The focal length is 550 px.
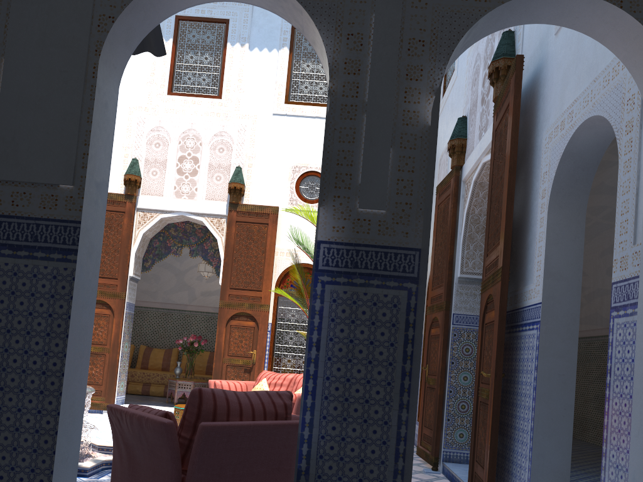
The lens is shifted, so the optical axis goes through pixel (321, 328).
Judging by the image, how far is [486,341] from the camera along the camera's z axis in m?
3.17

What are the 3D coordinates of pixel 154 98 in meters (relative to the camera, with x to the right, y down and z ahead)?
(-1.96, -2.69, 6.46)

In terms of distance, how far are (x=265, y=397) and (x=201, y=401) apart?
1.10 ft

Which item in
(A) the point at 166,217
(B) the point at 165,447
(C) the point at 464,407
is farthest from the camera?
(A) the point at 166,217

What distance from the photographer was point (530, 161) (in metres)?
2.93

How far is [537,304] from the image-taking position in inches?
104

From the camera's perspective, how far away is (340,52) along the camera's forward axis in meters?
1.68

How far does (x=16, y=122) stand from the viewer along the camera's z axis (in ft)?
5.53

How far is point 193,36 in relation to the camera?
7862mm

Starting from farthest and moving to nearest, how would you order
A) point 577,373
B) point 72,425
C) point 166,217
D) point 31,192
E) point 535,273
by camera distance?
point 577,373
point 166,217
point 535,273
point 31,192
point 72,425

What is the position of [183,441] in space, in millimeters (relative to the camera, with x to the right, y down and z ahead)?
(-581, 477, 2309)

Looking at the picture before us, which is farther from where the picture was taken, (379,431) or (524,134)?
(524,134)

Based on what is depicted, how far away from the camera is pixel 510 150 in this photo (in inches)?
113

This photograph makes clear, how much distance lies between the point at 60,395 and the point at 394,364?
1.00 m

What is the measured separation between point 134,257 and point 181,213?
2.46 feet

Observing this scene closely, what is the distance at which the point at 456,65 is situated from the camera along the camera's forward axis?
5329 millimetres

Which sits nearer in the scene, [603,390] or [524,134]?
[524,134]

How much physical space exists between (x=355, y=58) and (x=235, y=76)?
534 cm

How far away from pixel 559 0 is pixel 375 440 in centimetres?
137

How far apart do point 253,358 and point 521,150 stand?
388 cm

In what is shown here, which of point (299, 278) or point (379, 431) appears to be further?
point (299, 278)

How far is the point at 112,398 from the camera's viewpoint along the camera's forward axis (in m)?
6.20

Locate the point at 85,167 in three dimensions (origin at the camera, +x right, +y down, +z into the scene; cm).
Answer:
(-72, -49, 168)
